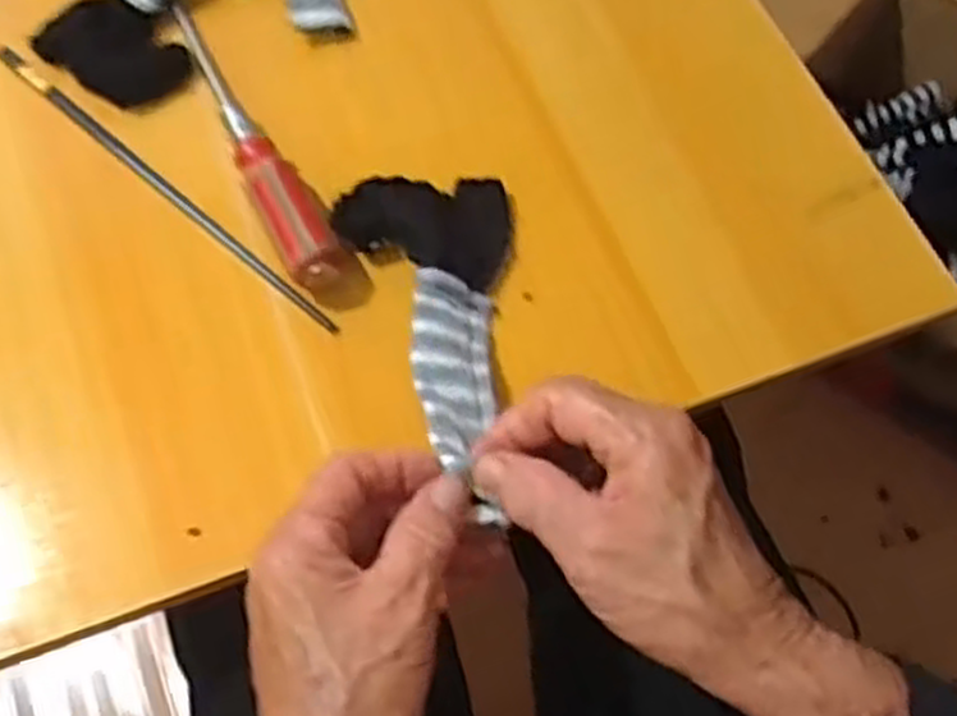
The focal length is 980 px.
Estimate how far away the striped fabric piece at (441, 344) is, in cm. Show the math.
Edge pixels: (344, 193), (468, 468)
Real size ~ 12.9 cm
Apparent size = sqrt((468 - 344)**2 + (468 - 193)**2) = 302 px
Distance = focal length * real size / apparent size = 980 * 12.9 / 302 = 41.9 cm
